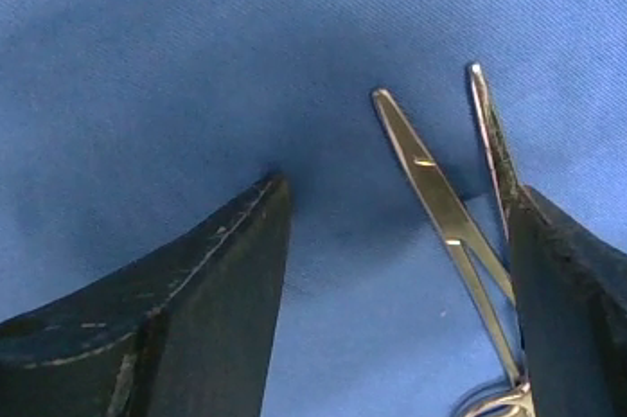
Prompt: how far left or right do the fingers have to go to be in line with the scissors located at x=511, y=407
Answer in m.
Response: 0.032 m right.

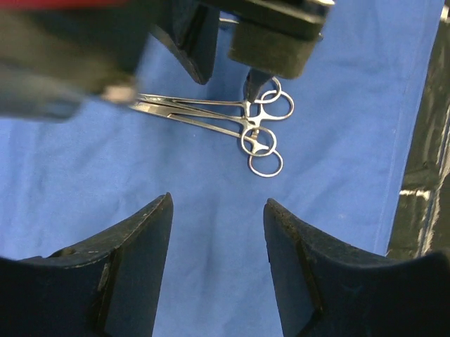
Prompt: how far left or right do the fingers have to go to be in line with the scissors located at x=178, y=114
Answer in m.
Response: 0.030 m left.

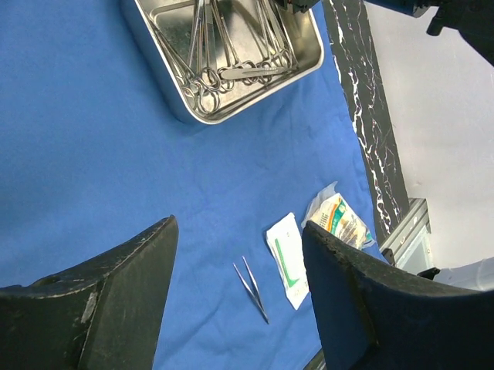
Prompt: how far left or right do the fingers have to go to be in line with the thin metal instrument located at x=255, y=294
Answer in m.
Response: 0.019 m right.

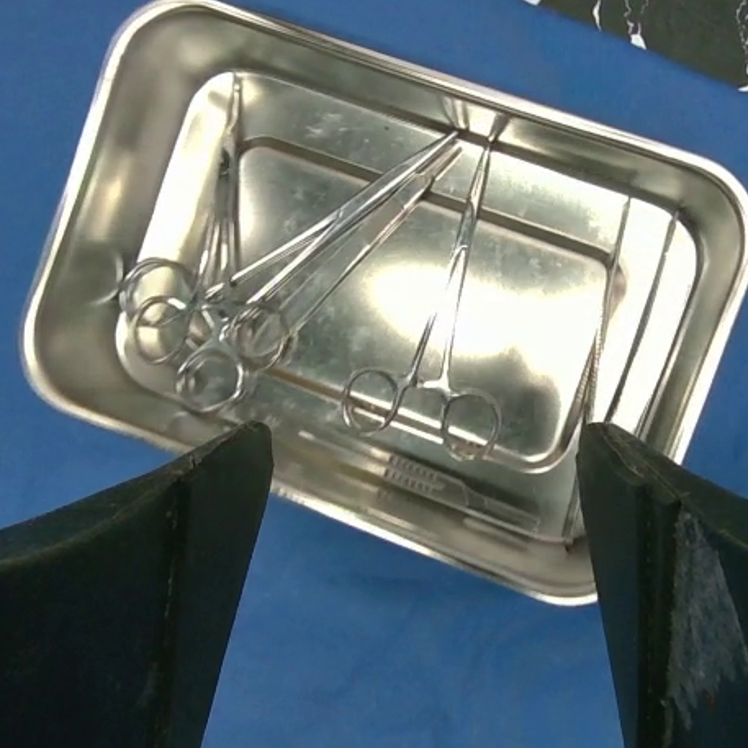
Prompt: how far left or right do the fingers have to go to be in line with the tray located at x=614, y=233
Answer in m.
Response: 0.073 m right.

